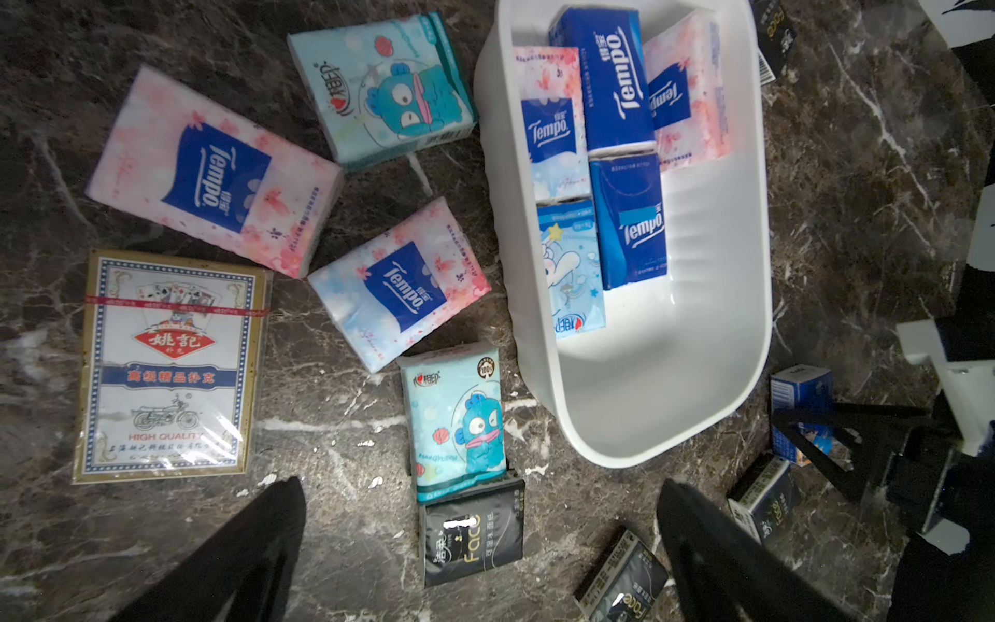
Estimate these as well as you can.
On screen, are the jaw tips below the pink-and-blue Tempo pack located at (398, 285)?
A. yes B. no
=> A.
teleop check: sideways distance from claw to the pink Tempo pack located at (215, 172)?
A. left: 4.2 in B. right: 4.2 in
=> A.
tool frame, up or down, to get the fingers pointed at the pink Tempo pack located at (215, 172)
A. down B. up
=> B.
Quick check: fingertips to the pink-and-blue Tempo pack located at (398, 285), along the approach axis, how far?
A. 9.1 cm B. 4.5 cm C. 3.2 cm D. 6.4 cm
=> A.
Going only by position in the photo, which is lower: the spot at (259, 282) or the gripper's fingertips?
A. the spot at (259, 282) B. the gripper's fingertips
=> B.
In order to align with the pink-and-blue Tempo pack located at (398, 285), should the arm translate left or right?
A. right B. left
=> B.
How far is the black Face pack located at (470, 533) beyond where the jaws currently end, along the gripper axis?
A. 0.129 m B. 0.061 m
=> B.
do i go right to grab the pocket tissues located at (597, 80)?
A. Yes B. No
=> A.
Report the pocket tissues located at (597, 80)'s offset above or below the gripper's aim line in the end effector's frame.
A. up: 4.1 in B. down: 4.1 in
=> A.
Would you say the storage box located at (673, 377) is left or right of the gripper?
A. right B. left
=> A.
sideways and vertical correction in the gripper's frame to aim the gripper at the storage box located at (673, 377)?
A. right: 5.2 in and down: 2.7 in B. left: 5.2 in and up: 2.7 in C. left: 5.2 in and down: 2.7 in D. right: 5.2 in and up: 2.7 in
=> A.
